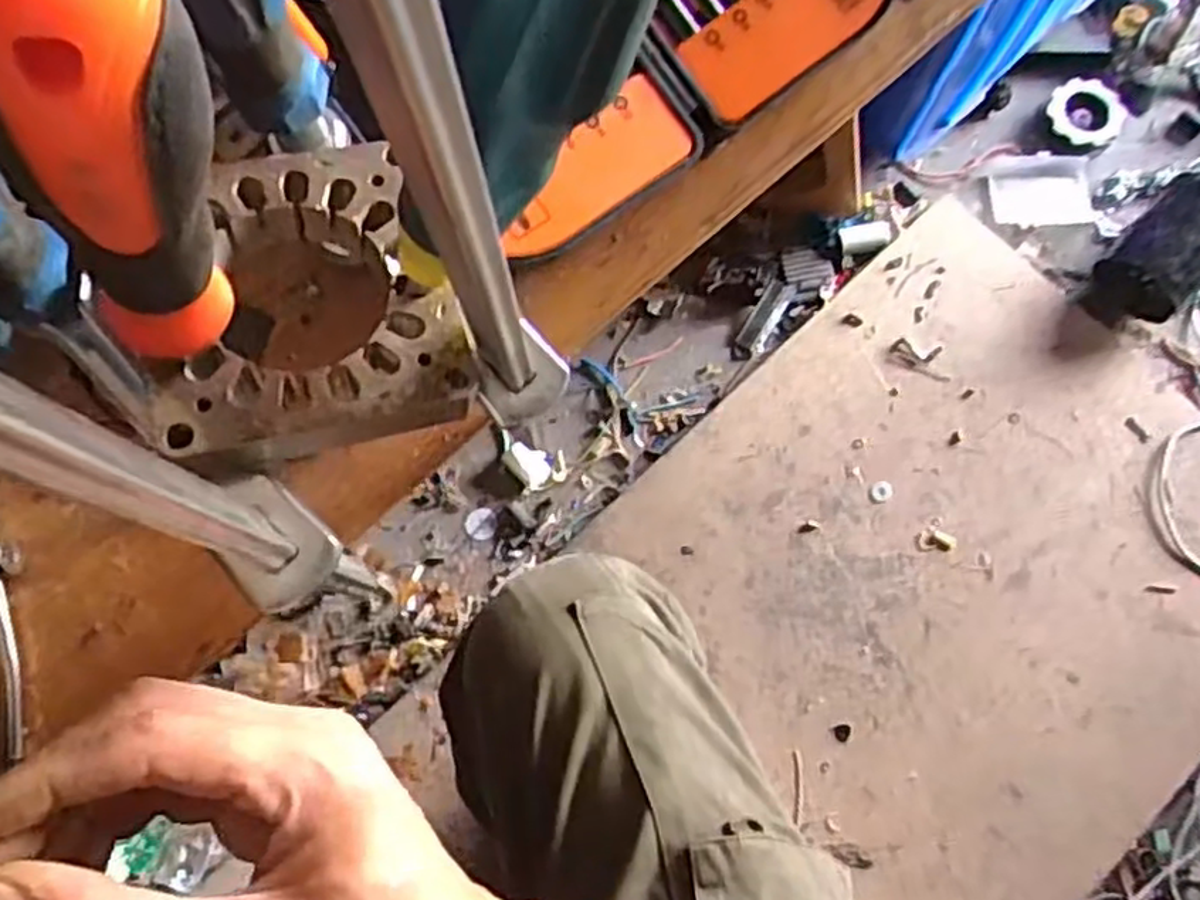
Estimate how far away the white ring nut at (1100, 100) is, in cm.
113.5
